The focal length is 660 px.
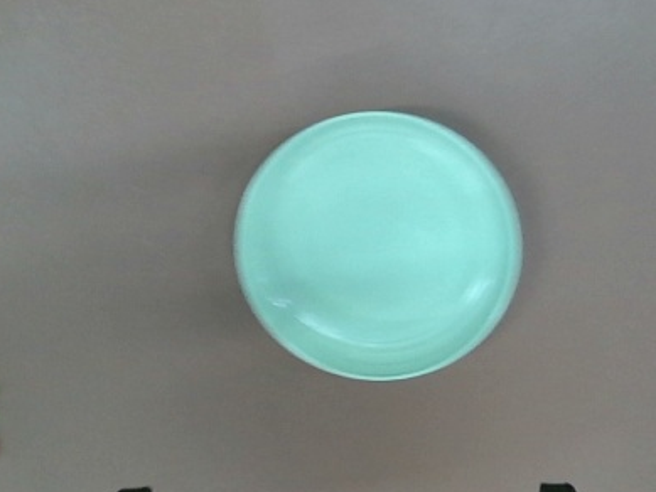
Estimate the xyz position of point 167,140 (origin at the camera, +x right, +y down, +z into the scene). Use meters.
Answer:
(-0.115, -0.076, 0.487)

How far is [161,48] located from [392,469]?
0.372 m

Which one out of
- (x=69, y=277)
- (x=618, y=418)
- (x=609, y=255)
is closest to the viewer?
(x=609, y=255)

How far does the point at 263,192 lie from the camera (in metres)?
0.467

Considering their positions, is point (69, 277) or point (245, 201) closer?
point (245, 201)

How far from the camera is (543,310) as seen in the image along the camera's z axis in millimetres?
479

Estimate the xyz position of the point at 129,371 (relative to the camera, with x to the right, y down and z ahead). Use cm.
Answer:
(-16.1, 10.3, 54.6)

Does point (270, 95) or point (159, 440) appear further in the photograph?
point (159, 440)

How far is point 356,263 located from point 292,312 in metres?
0.062

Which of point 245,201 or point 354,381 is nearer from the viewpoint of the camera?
point 245,201

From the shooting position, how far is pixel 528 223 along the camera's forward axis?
0.463 metres

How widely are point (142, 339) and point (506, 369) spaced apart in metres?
0.290

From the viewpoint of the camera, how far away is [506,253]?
1.484 ft

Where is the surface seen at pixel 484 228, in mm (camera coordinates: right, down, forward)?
(113, -13, 461)

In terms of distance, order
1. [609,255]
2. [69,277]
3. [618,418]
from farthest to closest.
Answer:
[69,277] → [618,418] → [609,255]

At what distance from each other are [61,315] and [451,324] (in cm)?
30.9

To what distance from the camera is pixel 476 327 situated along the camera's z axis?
47.0cm

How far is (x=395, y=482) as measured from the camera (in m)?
0.540

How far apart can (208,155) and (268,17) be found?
107mm

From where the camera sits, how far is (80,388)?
55.7 cm

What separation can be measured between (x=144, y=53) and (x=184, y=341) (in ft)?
0.720

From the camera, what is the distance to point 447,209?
465 millimetres

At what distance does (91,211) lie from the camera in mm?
511
